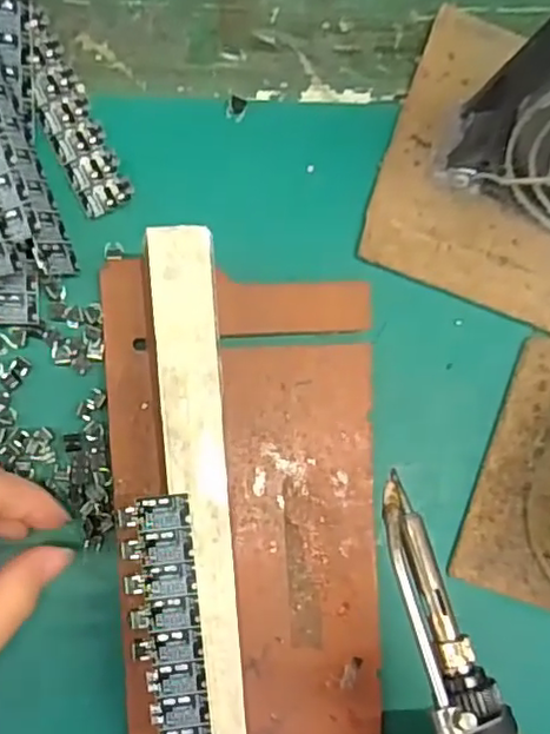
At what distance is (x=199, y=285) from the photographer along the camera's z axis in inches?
9.45

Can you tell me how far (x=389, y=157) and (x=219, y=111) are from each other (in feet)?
0.218

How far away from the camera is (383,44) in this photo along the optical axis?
0.314 m

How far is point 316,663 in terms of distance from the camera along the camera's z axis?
0.260 metres

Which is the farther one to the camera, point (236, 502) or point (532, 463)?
point (532, 463)

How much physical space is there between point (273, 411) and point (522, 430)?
0.102m

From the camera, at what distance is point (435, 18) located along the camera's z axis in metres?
0.318

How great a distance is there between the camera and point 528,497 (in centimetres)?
29.2

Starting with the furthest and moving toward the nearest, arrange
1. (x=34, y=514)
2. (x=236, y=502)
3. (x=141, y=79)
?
(x=141, y=79)
(x=236, y=502)
(x=34, y=514)

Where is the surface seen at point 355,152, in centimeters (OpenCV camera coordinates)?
(2.7, -7.6, 30.3)

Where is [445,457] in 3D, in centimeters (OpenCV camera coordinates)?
(6.6, 3.9, 29.5)

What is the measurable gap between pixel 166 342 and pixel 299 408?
0.064 meters

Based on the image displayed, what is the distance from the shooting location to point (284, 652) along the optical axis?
0.258 meters

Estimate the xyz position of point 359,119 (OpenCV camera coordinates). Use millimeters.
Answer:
(29, -88, 307)

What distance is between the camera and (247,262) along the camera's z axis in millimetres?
281

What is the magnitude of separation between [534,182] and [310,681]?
7.68 inches

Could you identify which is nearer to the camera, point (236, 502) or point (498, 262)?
point (236, 502)

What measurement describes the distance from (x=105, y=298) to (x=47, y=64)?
0.281 feet

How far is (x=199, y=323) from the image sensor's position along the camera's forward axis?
239 mm

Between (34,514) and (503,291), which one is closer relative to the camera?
(34,514)

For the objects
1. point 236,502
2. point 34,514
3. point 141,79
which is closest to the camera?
point 34,514

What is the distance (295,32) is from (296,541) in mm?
190

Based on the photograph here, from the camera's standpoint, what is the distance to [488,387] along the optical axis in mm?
303
